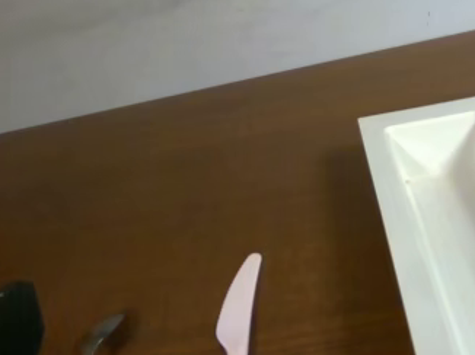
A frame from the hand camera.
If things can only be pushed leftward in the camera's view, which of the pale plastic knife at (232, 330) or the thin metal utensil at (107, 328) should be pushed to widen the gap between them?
the thin metal utensil

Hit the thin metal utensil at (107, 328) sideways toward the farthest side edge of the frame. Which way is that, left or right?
right

